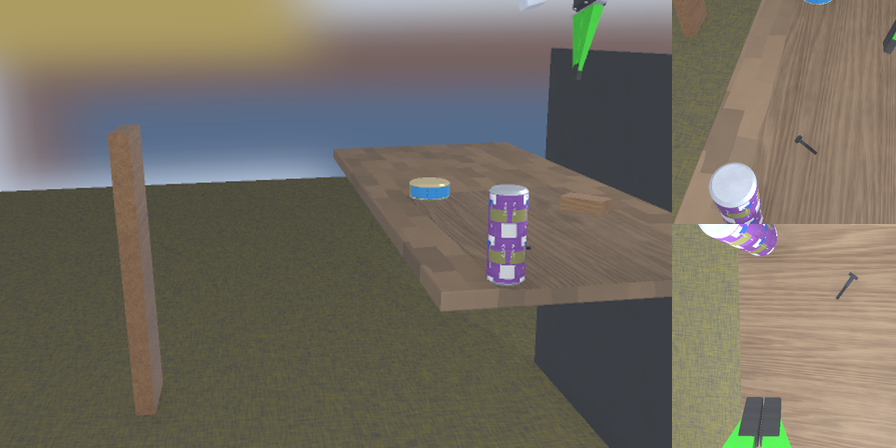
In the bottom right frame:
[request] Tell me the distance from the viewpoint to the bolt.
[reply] 13.4 inches
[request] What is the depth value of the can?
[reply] 10.2 inches
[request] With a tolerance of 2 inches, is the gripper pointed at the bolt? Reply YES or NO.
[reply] NO
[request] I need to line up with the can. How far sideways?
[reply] left 1.4 inches
